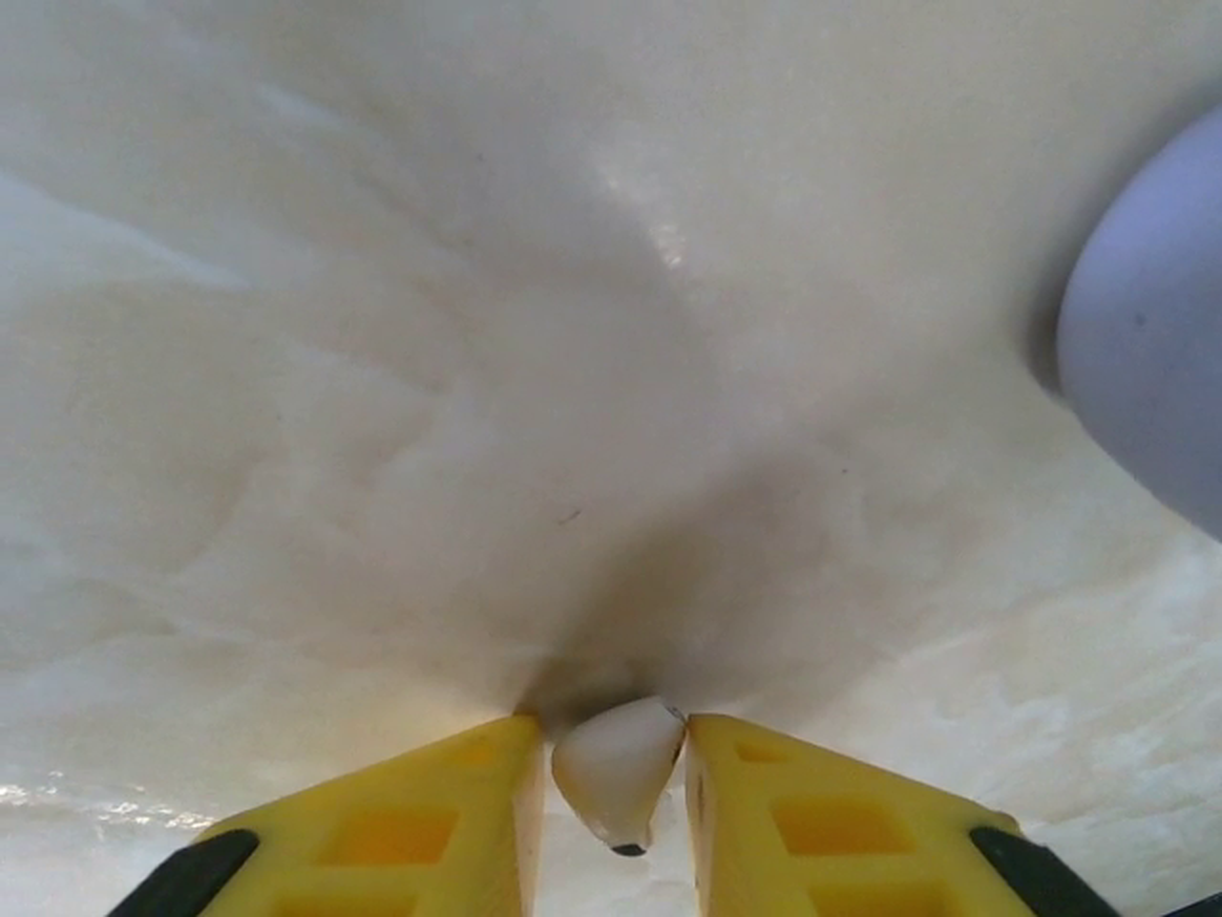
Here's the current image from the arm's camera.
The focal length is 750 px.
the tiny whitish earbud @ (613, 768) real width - 0.5 inches
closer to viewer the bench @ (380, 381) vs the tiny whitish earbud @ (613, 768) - the bench
